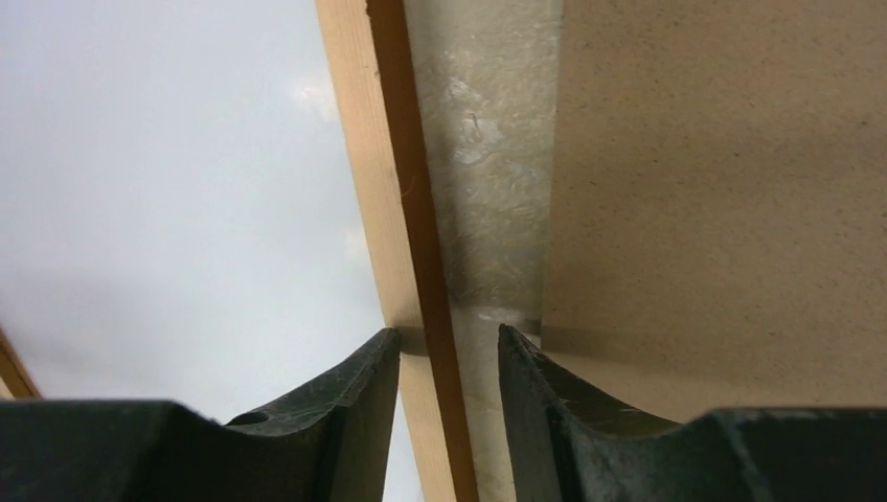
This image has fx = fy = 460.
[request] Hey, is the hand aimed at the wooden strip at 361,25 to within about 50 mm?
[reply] Nope
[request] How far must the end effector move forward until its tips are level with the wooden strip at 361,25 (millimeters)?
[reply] 40 mm
